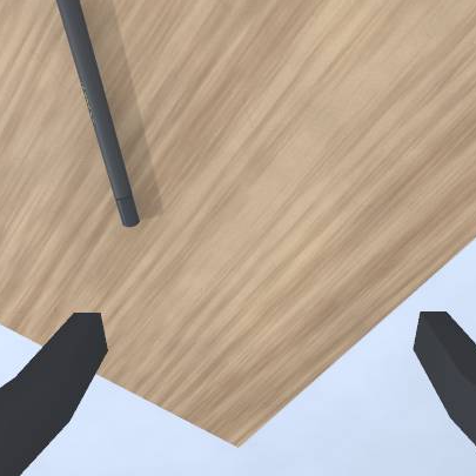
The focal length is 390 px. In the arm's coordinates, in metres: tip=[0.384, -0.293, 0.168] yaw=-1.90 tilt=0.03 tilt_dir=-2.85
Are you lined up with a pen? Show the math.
Pen: at (86, 65)
Going straight down, the gripper lands at: (257, 208)
Error right in the picture ≈ -0.067 m
Error up in the picture ≈ 0.064 m
Picture right, in the arm's axes = (cos(yaw), sin(yaw)) = (cos(-1.90), sin(-1.90)) = (-0.323, -0.946)
Picture up, in the arm's axes = (-sin(yaw), cos(yaw)) = (0.946, -0.323)
Move = error right · picture right + error up · picture up = -0.067 · (-0.323, -0.946) + 0.064 · (0.946, -0.323) = (0.082, 0.043) m
New position = tip + move = (0.384, -0.293) + (0.082, 0.043) = (0.466, -0.250) m
Distance to move = √(0.082² + 0.043²) = 0.093 m
Lined up (within 0.02 m)? 0.093 ≥ 0.02, so no
